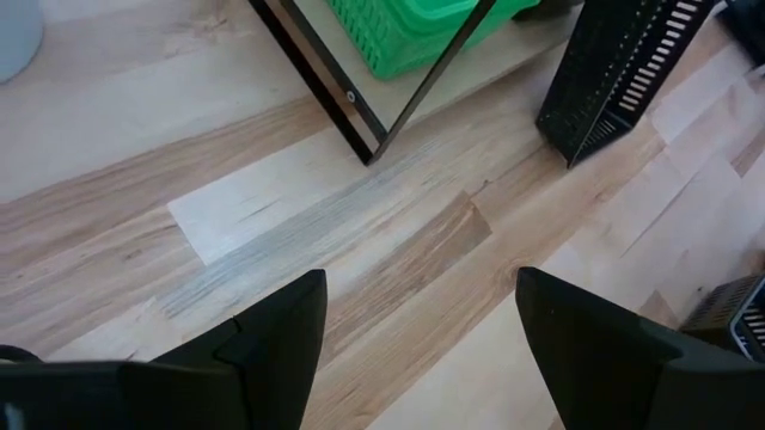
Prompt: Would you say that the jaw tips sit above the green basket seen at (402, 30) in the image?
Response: No.

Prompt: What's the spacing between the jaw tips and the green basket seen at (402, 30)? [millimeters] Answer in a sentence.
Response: The distance separating the green basket seen at (402, 30) from the fingertips is 144 mm.

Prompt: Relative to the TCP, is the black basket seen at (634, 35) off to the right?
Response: yes

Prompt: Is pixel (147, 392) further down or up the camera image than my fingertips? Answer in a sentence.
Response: Pixel (147, 392) is further down in the camera image.

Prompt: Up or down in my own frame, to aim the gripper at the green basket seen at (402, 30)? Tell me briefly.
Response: Go up.

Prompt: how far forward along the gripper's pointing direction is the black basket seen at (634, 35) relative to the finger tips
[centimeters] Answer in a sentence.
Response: Along where the gripper points, the separation between its tips and the black basket seen at (634, 35) is 19.3 cm.

